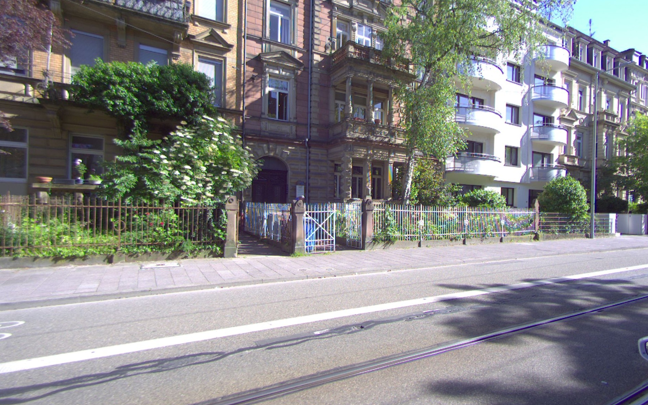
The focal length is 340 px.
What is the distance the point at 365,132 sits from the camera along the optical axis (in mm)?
16168

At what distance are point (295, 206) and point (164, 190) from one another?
12.8 feet

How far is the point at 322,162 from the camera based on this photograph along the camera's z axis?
17.0 m

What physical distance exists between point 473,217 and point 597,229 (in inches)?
423

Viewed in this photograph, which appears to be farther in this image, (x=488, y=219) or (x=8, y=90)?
(x=488, y=219)

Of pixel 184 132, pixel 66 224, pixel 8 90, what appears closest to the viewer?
pixel 66 224

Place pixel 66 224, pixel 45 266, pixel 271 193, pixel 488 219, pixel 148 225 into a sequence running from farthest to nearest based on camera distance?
pixel 271 193
pixel 488 219
pixel 148 225
pixel 66 224
pixel 45 266

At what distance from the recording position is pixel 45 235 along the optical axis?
7.68 m

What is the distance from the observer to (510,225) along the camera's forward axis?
15486 mm

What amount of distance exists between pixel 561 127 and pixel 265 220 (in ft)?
81.7

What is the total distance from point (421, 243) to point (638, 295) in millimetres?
6781

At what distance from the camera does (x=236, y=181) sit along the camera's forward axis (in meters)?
11.1

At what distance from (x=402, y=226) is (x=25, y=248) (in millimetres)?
10362

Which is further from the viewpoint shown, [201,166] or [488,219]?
[488,219]

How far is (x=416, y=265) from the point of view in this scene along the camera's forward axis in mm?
8701

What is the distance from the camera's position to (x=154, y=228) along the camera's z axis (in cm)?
902

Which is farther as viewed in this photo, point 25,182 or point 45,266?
point 25,182

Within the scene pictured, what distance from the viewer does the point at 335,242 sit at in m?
11.9

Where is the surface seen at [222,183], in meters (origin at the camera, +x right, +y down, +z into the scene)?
(-3.25, -0.59, 10.89)

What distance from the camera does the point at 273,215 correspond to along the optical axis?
37.9ft

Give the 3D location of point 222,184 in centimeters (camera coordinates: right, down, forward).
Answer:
(-326, -56, 1087)

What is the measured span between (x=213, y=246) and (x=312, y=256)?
2.59 m

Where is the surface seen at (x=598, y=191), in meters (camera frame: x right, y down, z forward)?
(21.17, -0.78, 25.98)
